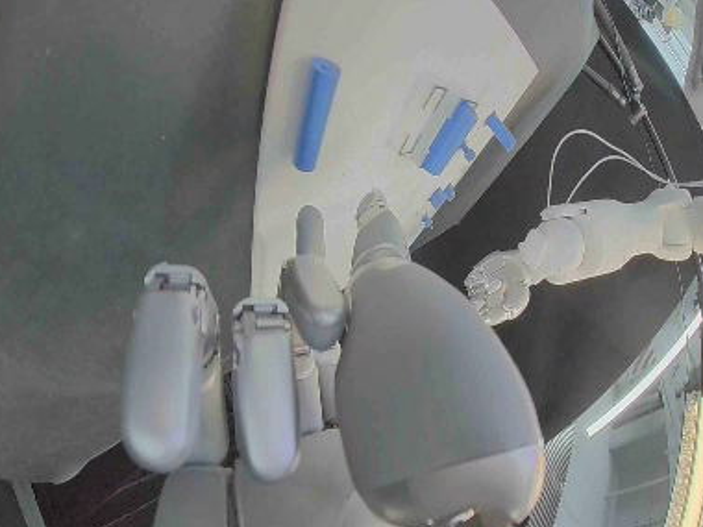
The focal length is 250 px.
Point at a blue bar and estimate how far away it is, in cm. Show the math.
Position in the image: (454, 132)
Opposite edges: (427, 172), (470, 107)
Size in pixels = sqrt((470 - 427)^2 + (172 - 107)^2) = 78 px
Real size ≈ 6.1 cm
Depth = focal length * real size / size in pixels = 250 * 6.1 / 78 = 19.6 cm
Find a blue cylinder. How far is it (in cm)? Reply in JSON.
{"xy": [324, 74], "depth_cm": 9.3}
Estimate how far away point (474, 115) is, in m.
0.183
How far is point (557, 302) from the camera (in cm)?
76.4
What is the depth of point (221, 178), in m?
0.117
